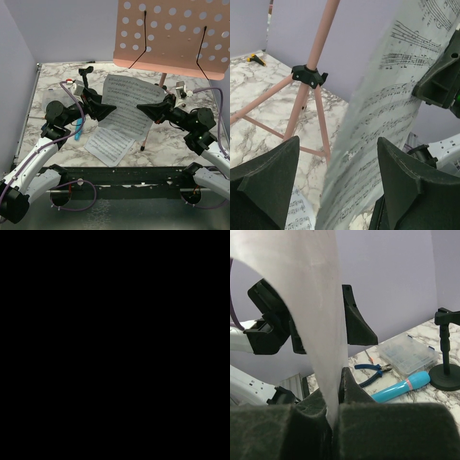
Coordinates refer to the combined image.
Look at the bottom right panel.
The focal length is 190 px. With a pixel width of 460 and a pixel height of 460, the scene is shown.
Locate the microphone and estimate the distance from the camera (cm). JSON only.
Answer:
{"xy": [401, 387], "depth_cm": 55.3}

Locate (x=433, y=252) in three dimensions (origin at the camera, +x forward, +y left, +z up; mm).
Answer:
(800, -384, 401)

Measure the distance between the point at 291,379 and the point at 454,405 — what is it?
63.5cm

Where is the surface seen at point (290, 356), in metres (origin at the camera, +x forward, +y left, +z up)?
(0.809, 0.234, -0.050)

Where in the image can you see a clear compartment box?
[408,354]

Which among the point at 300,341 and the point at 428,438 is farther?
the point at 300,341

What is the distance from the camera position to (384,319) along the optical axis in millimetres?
857

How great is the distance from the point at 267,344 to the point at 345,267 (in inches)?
18.64

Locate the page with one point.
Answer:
(315, 302)

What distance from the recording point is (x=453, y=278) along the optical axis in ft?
2.492

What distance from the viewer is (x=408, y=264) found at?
79.0cm

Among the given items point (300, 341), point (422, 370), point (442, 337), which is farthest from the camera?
point (422, 370)

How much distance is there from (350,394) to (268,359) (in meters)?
0.768

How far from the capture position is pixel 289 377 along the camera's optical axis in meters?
0.846

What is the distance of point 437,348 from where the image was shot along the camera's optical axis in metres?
0.693

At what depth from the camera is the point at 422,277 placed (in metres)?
0.831

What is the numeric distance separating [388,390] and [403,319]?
1.455 feet

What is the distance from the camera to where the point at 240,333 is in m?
0.386

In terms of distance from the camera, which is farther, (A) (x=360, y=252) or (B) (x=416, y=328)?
(B) (x=416, y=328)

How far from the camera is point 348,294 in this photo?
31.1 centimetres
